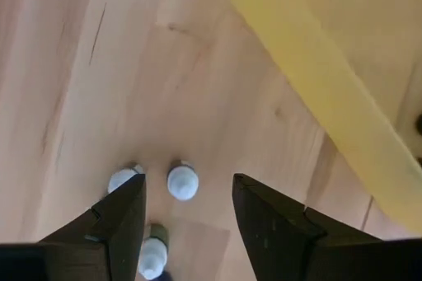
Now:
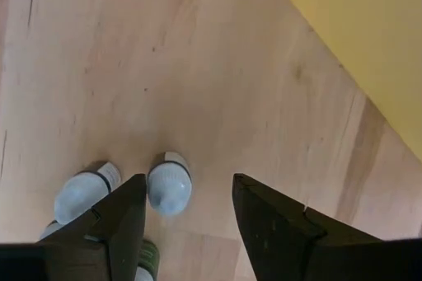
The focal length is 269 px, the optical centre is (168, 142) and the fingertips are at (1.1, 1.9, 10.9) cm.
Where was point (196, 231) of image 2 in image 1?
[198, 220]
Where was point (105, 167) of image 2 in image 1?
[138, 166]
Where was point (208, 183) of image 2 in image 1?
[210, 183]
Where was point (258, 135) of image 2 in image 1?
[247, 152]
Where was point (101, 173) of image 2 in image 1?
[136, 169]
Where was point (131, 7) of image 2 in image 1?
[164, 57]
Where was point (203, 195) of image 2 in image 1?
[206, 193]
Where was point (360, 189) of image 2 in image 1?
[320, 197]
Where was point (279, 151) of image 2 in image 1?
[262, 165]
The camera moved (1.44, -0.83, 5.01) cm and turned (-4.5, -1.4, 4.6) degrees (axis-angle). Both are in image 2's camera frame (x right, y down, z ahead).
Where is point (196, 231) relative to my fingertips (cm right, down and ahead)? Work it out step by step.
In image 1: (198, 220)
Lens distortion: small
Without the rotation = (198, 220) rotated by (4.5, 1.4, -4.6) degrees = (209, 195)
Disparity in y = 195 − 231 = -36 px
Pixels from centre = 195 − 142 = 53 px
Depth = (focal length × move down − pixels from centre × move ahead) ÷ disparity = (269 × (-0.83) − 53 × 5.01) ÷ (-36) = (-223.27 − 265.53) ÷ (-36) = -488.8 ÷ (-36) = 13.6 cm
Right of the camera = (x − centre x) × depth ÷ focal length = (196 − 168) × 13.6 ÷ 269 = 1.4 cm
Down from the camera = (y − centre y) × depth ÷ focal length = (231 − 142) × 13.6 ÷ 269 = 4.5 cm
From the fingertips = (right, down, depth) − fingertips = (1.4, 4.5, 13.6) − (1.1, 1.9, 10.9) = (0.3, 2.6, 2.7) cm
Would closing now pinch that exact spot? no
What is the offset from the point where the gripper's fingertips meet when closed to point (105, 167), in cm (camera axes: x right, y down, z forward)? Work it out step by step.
In image 1: (138, 166)
Lens distortion: small
Without the rotation = (138, 166) rotated by (4.5, 1.4, -4.6) degrees = (146, 147)
Disparity in x = 146 − 105 = 41 px
Pixels from centre = 146 − 168 = -22 px
Depth = (focal length × move right − pixels from centre × move ahead) ÷ disparity = (269 × 1.44 − (-22) × 5.01) ÷ 41 = (387.36 − (-110.22)) ÷ 41 = 497.58 ÷ 41 = 12.1 cm
Right of the camera = (x − centre x) × depth ÷ focal length = (105 − 168) × 12.1 ÷ 269 = -2.8 cm
Down from the camera = (y − centre y) × depth ÷ focal length = (167 − 142) × 12.1 ÷ 269 = 1.1 cm
From the fingertips = (right, down, depth) − fingertips = (-2.8, 1.1, 12.1) − (1.1, 1.9, 10.9) = (-3.9, -0.8, 1.2) cm
Would closing now pinch that exact spot? maybe
